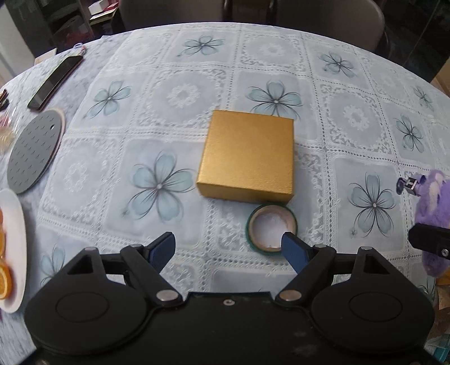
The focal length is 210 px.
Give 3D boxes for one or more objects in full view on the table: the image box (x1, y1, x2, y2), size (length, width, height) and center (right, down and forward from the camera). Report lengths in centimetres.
gold box: [197, 110, 294, 203]; [8.4, 8.2, 3.6]; [2.2, -2.3, 20.4] cm

